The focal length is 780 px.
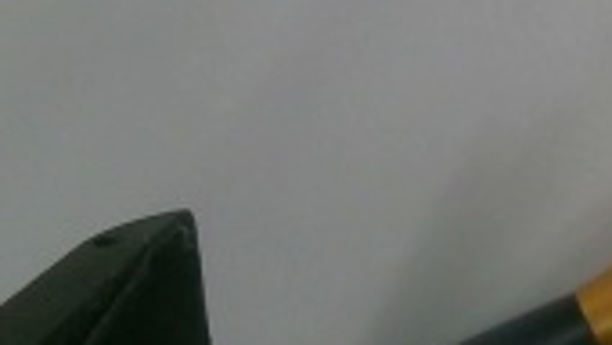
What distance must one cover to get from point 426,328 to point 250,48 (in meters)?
0.074

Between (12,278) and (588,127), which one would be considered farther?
(12,278)

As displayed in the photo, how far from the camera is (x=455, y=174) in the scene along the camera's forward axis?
0.166 m

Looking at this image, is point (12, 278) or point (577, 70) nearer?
point (577, 70)

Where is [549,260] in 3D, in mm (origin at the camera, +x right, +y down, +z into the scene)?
(51, 19, 157)

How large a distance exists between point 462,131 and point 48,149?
0.092 m

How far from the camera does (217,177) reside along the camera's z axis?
0.178m

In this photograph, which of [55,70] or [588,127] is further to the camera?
[55,70]

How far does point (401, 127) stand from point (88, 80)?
0.235ft

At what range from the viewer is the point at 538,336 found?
0.454ft

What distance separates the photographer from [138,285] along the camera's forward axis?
82 millimetres

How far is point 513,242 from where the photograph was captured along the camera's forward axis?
0.525 ft

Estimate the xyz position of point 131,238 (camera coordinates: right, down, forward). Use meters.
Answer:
(-0.018, 0.007, 0.088)

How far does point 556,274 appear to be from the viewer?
156mm

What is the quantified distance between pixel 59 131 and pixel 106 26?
26 mm

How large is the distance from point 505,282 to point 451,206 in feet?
0.065

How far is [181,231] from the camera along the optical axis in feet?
0.299

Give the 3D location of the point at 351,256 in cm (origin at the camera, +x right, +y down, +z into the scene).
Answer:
(1.0, 1.8, 16.8)

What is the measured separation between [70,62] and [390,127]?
7.5 cm

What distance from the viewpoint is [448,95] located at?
16.9cm

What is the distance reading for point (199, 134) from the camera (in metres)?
0.181
